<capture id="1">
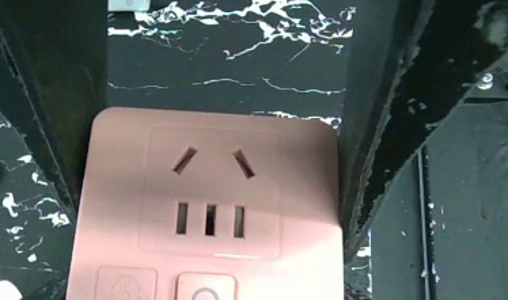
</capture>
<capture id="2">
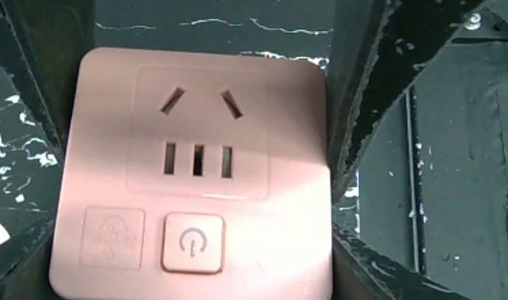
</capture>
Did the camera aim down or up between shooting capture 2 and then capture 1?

up

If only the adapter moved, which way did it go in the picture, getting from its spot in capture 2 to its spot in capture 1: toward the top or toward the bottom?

toward the bottom

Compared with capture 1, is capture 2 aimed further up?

no

